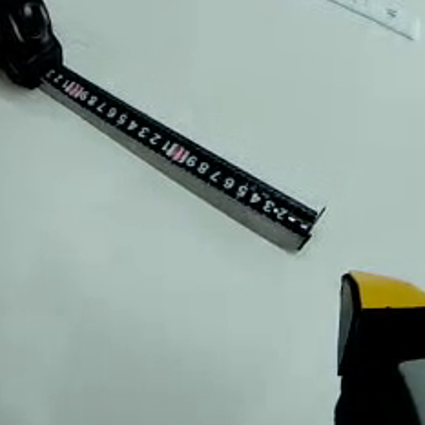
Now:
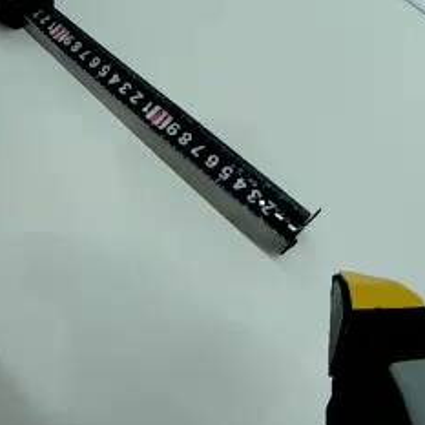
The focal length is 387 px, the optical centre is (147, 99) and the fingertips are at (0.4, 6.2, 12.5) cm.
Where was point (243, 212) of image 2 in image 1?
[261, 220]
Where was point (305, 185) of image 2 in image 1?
[307, 191]
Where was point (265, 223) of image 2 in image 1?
[281, 226]
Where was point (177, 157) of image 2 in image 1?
[200, 185]
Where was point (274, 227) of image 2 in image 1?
[289, 228]
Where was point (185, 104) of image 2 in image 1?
[196, 139]
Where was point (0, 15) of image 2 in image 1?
[17, 78]
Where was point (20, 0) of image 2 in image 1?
[36, 63]
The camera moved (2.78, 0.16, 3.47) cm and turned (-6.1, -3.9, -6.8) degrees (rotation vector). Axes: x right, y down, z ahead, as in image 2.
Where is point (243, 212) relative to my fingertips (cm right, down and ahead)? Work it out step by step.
In image 1: (261, 220)
Lens distortion: too large to triangulate
Depth by eye ≈ 18.8 cm
Right of the camera ≈ 4.9 cm
Down from the camera ≈ 5.8 cm
From the fingertips = (right, down, depth) - fingertips = (4.9, 5.8, 18.8) - (0.4, 6.2, 12.5) = (4.5, -0.4, 6.3) cm
Between the fingers? no
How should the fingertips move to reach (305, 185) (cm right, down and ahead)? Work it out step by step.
In image 1: (307, 191)
Lens distortion: too large to triangulate
Depth by eye ≈ 20.9 cm
Right of the camera ≈ 9.3 cm
Down from the camera ≈ 5.0 cm
From the fingertips = (right, down, depth) - fingertips = (9.3, 5.0, 20.9) - (0.4, 6.2, 12.5) = (8.9, -1.2, 8.4) cm
Between the fingers? no
